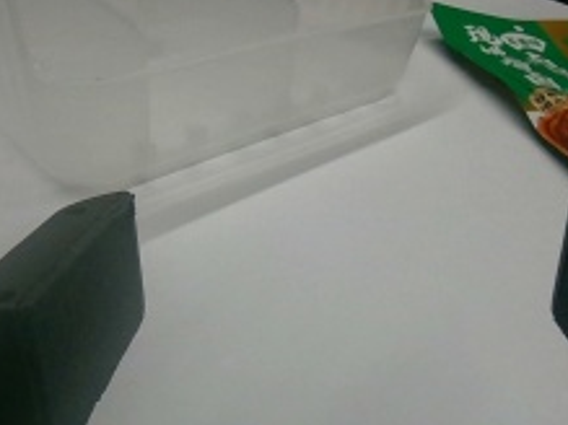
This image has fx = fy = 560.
Can you measure the surface at 84,366 to the surface at 442,206? (in cm) Leave out the unit.
Answer: 19.8
So how far away from us is the surface at 553,193 in this picture? (in cm) Leave out the unit.
Answer: 27.5
Depth of the surface at 258,1 from the viewer? (in cm) Leave out the unit.
Answer: 26.1
how far past the surface at 84,366 is the surface at 442,206, depth-wise
(in cm) Leave out the unit.
Answer: 16.8
How much distance lies between the surface at 553,193 and the surface at 258,1, point to point? (in cm) Leave out the unit.
Answer: 17.0
Quick one: depth of the surface at 444,369? (in cm) Leave out the unit.
Answer: 17.5
Tell me how far into the scene the surface at 548,216 sits, measured from the camera. (in cm) Leave out the unit.
Answer: 25.7
Find the distance between the surface at 110,268 and the surface at 444,369. (in cm) Leave out the unit.
Answer: 12.2
